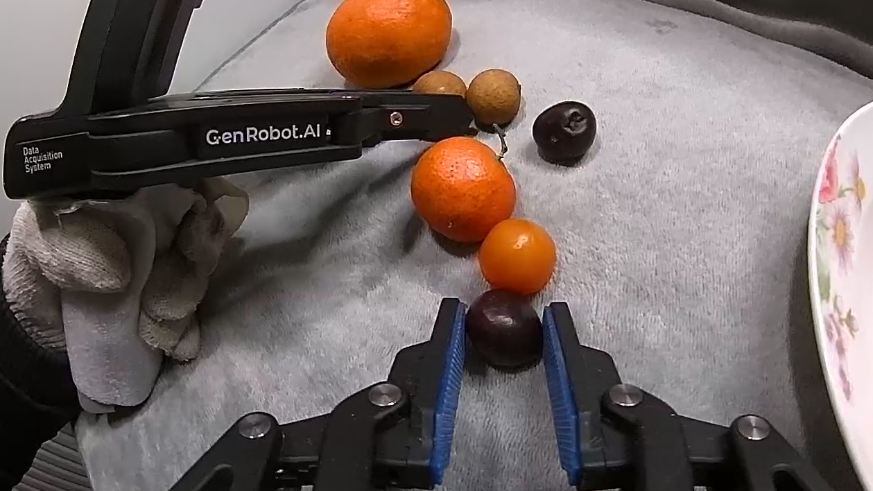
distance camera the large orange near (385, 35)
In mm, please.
I'd estimate 202 millimeters.
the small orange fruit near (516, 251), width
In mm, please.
Approximately 23 millimeters.
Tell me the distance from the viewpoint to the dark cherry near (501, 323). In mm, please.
That's 116 millimeters.
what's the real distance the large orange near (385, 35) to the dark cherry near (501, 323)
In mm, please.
159 millimeters
